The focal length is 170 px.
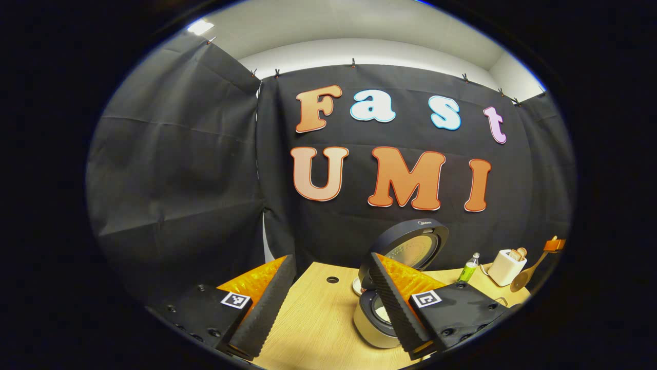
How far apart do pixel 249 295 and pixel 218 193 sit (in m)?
0.73

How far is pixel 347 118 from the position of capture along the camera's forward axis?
31.42 inches

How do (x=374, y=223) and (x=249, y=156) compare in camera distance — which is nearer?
(x=374, y=223)

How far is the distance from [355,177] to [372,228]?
31.2 centimetres

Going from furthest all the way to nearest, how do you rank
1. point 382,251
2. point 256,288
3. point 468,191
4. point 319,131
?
1. point 319,131
2. point 468,191
3. point 382,251
4. point 256,288

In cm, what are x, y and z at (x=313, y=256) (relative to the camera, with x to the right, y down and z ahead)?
(-9.7, 52.2, 98.9)

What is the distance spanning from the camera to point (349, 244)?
85.0 centimetres

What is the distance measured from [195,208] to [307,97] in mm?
905

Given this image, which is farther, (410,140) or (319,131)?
(319,131)

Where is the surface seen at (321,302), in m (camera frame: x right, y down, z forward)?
(-0.025, 0.505, 0.485)

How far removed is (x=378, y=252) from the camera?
0.975ft

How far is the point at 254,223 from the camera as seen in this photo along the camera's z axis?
894 millimetres

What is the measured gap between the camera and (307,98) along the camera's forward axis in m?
0.87

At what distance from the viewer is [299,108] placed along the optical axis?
0.89 metres

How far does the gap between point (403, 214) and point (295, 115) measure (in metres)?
0.87

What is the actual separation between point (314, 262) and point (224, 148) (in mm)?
846

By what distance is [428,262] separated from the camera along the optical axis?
373 mm

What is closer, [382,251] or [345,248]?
[382,251]

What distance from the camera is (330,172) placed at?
849 millimetres

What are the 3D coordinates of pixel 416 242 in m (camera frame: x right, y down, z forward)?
(0.217, 0.156, 0.339)

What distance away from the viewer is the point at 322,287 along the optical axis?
23.47 inches

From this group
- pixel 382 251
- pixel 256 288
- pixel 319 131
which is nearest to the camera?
pixel 256 288

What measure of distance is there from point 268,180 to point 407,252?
2.896ft
